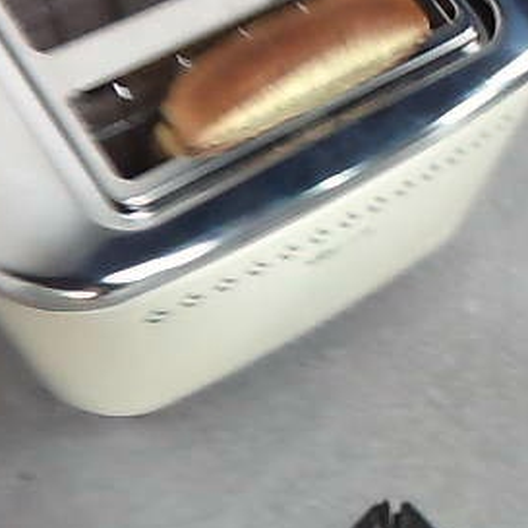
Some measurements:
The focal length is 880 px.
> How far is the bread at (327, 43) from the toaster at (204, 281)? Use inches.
Straight line: 3.6 in.
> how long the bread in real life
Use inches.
close to 4.0 in
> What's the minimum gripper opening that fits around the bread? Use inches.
Just about 1.4 in.
